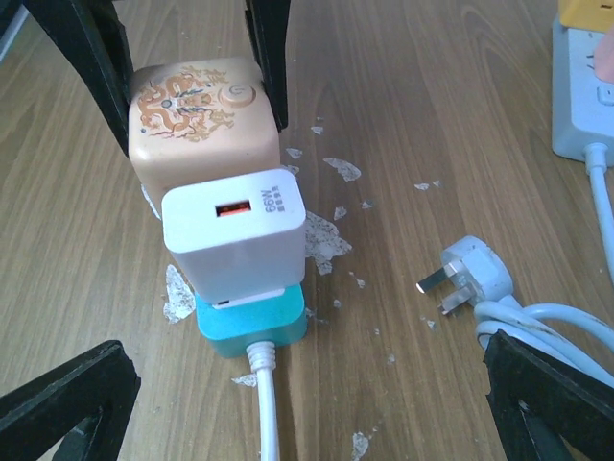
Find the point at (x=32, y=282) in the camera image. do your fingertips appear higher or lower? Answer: lower
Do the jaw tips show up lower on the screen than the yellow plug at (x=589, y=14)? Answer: yes
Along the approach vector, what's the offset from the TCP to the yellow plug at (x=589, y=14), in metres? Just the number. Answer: 0.248
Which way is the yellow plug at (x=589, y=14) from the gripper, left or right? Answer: right
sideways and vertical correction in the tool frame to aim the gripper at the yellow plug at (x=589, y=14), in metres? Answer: 0.208 right and 0.094 up
